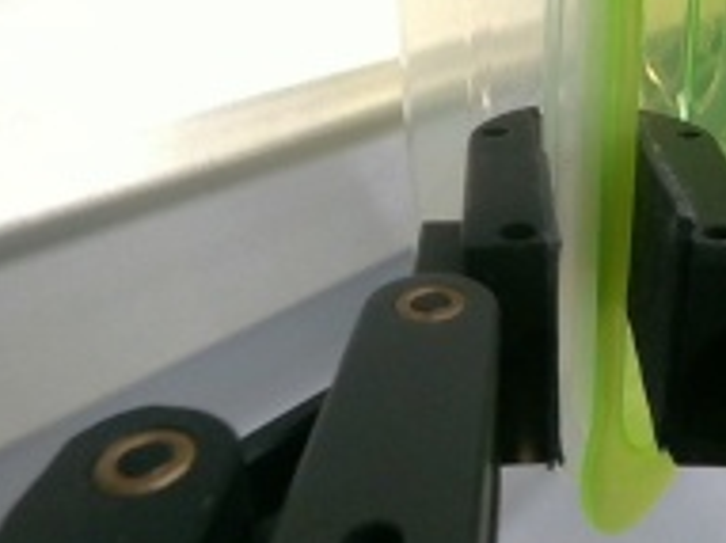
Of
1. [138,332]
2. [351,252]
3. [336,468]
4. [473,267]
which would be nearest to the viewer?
[336,468]

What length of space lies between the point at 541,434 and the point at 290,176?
12.33 inches

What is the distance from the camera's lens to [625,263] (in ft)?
0.341

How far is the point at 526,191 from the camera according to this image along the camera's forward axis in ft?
0.297

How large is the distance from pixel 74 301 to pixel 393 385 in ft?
0.931

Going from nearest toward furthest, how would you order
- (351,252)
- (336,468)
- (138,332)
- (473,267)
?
1. (336,468)
2. (473,267)
3. (138,332)
4. (351,252)

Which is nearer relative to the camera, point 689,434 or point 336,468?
point 336,468

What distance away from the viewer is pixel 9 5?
357 mm

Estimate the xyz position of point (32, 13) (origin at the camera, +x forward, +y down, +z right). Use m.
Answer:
(0.361, -0.106, -0.132)

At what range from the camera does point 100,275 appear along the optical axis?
337 mm

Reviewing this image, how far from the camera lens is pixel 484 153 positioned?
0.101 metres

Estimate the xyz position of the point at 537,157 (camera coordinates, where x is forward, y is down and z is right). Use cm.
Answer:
(9.9, -1.4, 2.1)

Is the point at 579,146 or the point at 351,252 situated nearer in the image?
the point at 579,146

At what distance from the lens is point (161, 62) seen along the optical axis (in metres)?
0.380

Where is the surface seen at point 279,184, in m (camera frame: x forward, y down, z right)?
(0.386, -0.040, -0.036)

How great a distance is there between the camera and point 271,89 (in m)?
0.403

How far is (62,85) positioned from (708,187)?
12.53 inches

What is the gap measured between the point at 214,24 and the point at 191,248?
115 millimetres

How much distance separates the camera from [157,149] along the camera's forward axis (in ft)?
1.198

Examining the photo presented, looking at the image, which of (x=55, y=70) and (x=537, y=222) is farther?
(x=55, y=70)

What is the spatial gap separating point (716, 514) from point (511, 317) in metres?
0.428

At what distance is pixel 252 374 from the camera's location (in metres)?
0.355

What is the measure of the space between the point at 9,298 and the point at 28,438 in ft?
0.162
